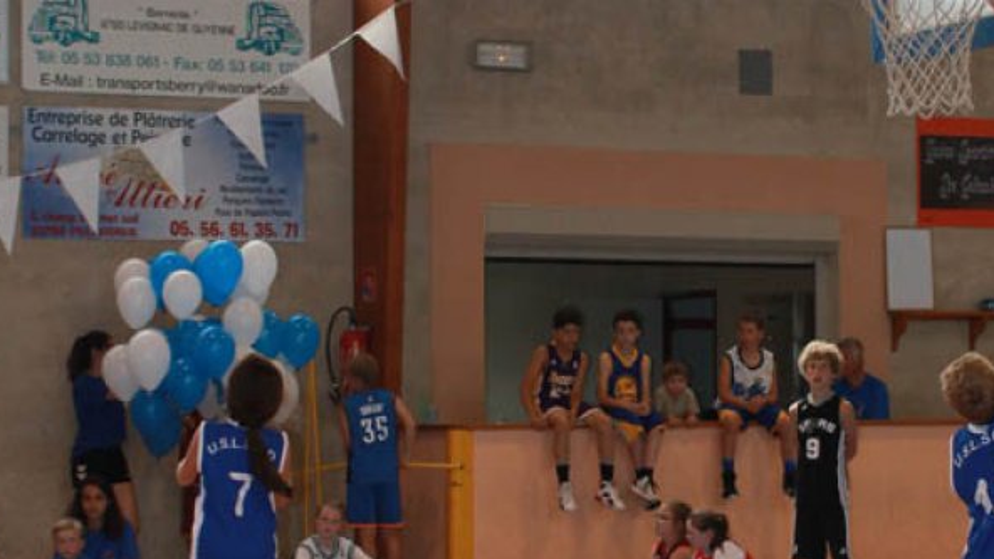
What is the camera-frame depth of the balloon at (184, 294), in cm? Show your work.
Opposite edges: (182, 269), (182, 320)
Physical size across the view ≈ 37.0 cm
Size in pixels = 320 - 269 = 51 px
Focal length ≈ 2240 px
Distance = focal length × physical size / size in pixels = 2240 × 37.0 / 51 = 1625.1 cm
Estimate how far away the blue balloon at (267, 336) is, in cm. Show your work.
Opposite edges: (274, 311), (260, 354)
Physical size across the view ≈ 33.8 cm
Size in pixels = √((274 - 260)² + (354 - 311)²) = 45 px
Distance = focal length × physical size / size in pixels = 2240 × 33.8 / 45 = 1682.5 cm
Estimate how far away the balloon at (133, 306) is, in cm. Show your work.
Opposite edges: (136, 276), (136, 329)
Physical size across the view ≈ 39.6 cm
Size in pixels = 329 - 276 = 53 px
Distance = focal length × physical size / size in pixels = 2240 × 39.6 / 53 = 1673.7 cm
